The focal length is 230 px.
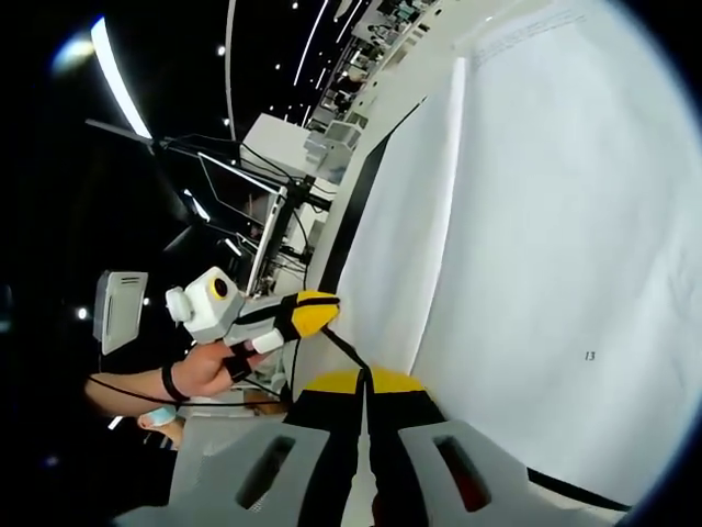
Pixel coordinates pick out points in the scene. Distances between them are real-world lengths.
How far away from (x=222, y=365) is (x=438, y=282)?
0.879 ft

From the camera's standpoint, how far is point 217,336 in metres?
0.21

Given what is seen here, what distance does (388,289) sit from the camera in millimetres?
153

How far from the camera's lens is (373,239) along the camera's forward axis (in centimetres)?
21.6

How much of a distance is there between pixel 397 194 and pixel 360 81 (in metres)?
5.22

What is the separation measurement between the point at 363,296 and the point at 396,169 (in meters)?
0.14

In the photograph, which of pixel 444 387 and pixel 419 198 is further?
pixel 419 198

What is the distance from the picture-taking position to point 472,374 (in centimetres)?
6.8

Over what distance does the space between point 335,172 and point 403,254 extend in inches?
166.90

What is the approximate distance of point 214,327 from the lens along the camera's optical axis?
0.674 ft

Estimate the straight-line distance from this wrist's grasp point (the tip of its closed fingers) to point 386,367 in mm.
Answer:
13

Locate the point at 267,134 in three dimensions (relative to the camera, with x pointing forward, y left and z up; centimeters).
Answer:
(384.7, 188.0, 270.3)

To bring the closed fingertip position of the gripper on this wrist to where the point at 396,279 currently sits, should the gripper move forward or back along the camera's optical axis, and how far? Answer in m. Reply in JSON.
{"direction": "forward", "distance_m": 0.022}

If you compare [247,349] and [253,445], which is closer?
[253,445]

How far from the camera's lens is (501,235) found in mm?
76

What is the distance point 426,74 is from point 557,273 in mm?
412

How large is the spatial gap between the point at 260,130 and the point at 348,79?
2.14 m

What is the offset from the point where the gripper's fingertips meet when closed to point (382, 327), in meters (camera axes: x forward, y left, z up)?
(0.017, -0.010, 0.024)

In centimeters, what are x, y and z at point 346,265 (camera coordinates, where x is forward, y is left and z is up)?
(27.3, 1.6, 0.4)

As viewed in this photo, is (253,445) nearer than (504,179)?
Yes

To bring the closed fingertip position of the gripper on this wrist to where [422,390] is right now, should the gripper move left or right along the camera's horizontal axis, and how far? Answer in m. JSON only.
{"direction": "right", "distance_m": 0.022}

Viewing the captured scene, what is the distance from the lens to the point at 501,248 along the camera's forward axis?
75mm

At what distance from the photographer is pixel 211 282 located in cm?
21.8

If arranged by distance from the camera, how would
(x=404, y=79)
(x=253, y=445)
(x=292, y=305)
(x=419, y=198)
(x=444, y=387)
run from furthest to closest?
(x=404, y=79), (x=292, y=305), (x=419, y=198), (x=444, y=387), (x=253, y=445)

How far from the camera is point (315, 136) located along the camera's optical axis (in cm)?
331.1

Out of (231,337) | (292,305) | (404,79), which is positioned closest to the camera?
(231,337)

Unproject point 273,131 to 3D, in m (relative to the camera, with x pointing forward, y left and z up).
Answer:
(3.883, 1.758, 2.788)
